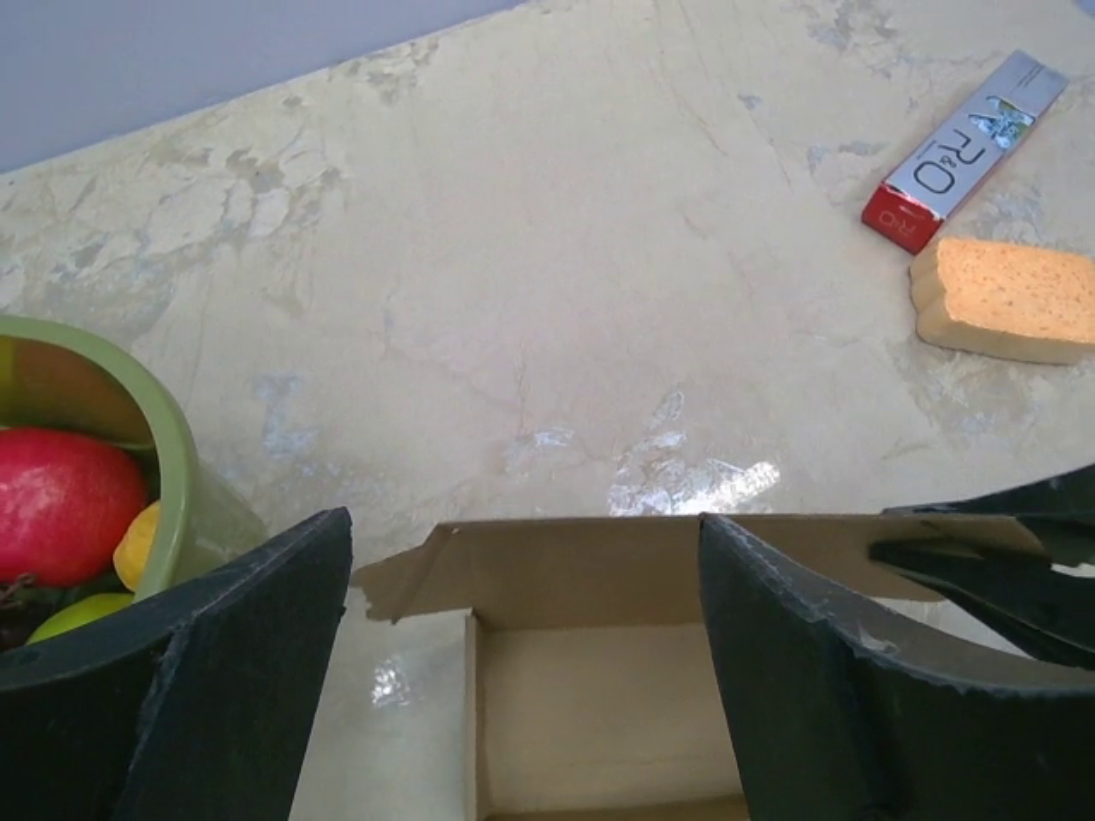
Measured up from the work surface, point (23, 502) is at ninety-nine millimetres.
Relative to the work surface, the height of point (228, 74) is eighteen millimetres.
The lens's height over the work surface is three hundred seventy-nine millimetres.
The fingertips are two hundred thirty-three millimetres off the work surface.
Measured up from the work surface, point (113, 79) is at forty millimetres.
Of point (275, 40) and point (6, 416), point (6, 416) is higher.
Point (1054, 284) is thirty-two millimetres above the work surface.
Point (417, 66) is zero millimetres above the work surface.
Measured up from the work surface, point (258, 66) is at seventeen millimetres.
